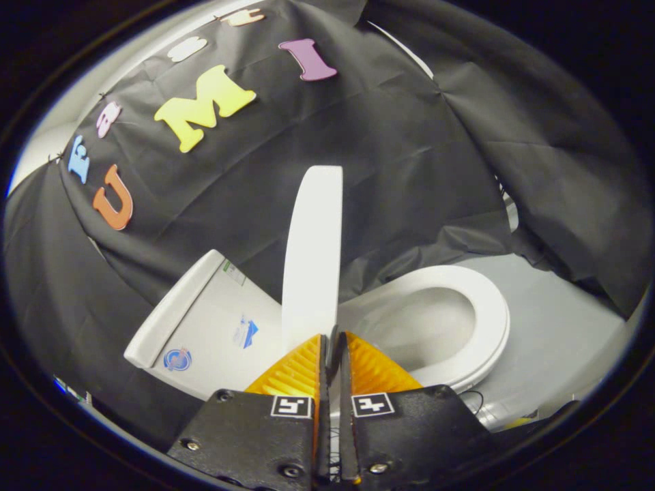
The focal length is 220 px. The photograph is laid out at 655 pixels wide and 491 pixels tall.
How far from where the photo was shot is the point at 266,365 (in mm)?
393

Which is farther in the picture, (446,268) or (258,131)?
(258,131)

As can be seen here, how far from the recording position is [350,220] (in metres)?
1.072

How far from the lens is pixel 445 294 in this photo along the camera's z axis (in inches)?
17.24

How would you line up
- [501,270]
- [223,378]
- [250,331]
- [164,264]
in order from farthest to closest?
1. [164,264]
2. [501,270]
3. [250,331]
4. [223,378]

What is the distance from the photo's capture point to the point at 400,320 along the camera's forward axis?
49.5 centimetres

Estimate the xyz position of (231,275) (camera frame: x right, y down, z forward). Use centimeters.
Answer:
(-23.9, 8.6, 50.7)

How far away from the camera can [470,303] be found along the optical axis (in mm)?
365

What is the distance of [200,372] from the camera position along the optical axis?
0.855ft

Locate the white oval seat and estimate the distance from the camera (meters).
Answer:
(475,320), 0.308 meters

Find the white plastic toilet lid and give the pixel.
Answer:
[313,252]

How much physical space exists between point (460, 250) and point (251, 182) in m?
1.109

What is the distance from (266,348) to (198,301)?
0.639 feet

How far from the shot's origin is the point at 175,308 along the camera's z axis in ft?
0.999

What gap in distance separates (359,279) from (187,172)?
1.121 meters

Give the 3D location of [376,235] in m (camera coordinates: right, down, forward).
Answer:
(0.258, -0.060, 1.132)

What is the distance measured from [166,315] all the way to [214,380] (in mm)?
154

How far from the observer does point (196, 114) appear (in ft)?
2.133

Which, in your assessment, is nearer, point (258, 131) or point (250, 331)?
point (250, 331)
